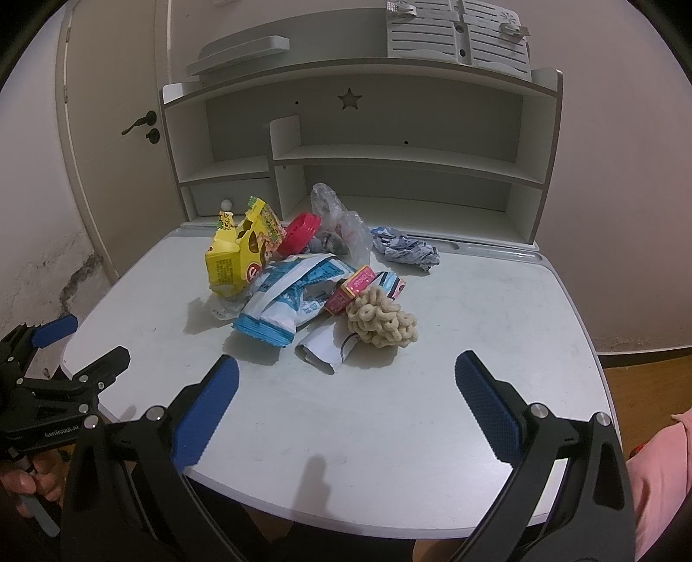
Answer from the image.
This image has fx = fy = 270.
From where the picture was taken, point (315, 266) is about 294mm away.
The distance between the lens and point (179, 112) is 416mm.
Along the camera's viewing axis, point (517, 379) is 222mm out.
